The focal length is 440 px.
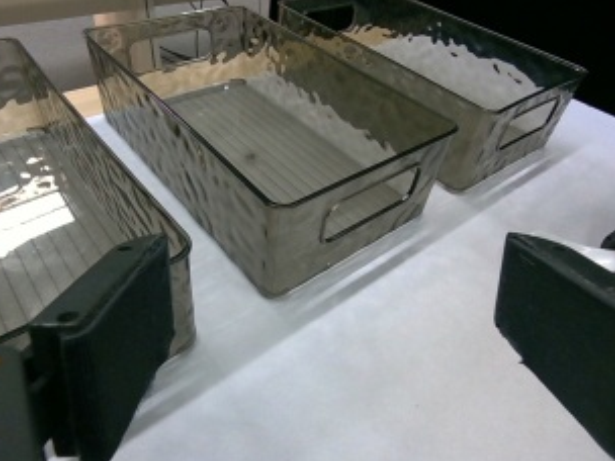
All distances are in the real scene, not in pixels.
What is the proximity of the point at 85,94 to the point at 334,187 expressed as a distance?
1.041 ft

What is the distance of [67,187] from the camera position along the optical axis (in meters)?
0.314

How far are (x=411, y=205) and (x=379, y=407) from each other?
145 millimetres

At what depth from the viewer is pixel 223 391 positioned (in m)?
0.222

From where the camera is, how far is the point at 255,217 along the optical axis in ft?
0.758

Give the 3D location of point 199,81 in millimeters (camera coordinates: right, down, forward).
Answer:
(-109, -149, 437)

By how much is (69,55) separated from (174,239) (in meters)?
1.771

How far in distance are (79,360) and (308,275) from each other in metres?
0.214

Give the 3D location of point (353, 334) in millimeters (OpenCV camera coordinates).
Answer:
(26, 60, 255)

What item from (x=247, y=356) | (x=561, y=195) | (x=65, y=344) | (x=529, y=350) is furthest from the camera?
(x=561, y=195)

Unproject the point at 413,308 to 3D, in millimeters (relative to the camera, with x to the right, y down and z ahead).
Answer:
(66, 48, 273)

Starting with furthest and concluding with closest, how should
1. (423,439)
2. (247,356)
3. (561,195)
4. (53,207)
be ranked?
(561,195) → (53,207) → (247,356) → (423,439)

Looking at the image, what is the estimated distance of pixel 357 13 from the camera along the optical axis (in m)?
0.516

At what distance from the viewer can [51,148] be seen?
0.343 meters

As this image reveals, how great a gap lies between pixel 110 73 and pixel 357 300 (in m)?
0.249

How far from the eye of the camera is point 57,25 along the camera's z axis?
1.534 metres

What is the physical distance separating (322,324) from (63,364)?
0.664 ft

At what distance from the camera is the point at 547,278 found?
0.079 m

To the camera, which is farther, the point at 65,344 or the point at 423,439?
the point at 423,439

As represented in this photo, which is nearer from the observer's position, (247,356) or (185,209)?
(247,356)

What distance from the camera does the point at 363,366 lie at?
241mm

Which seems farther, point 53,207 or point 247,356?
point 53,207

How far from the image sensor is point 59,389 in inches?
2.56
